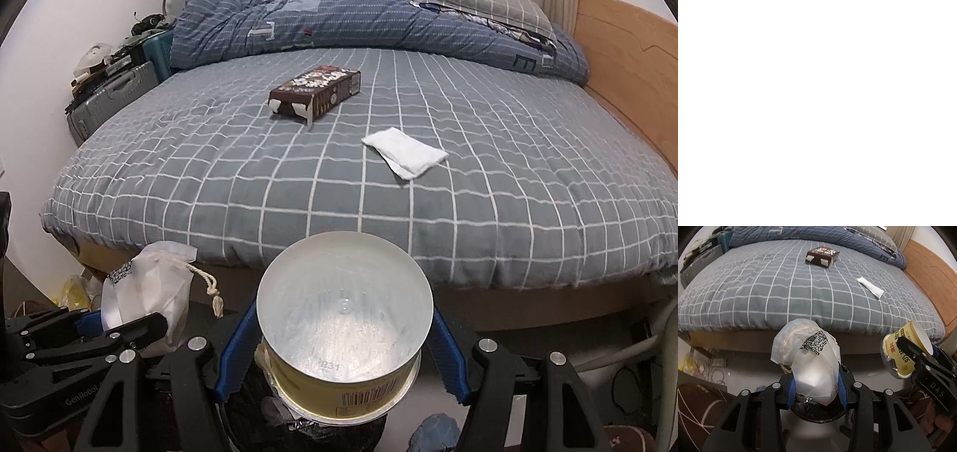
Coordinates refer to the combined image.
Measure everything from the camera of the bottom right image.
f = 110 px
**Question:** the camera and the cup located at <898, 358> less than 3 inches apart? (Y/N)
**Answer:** N.

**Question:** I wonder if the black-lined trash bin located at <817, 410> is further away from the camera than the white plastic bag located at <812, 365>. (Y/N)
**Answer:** Y.

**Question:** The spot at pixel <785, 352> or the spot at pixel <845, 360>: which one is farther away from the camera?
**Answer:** spot at pixel <845, 360>

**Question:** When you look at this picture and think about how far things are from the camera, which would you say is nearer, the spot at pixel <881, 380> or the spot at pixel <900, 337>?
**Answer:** spot at pixel <900, 337>

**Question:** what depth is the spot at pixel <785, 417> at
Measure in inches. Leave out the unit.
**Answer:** 20

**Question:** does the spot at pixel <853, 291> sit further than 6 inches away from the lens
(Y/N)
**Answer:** Y.

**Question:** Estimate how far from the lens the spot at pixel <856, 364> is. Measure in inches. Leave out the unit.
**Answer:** 29

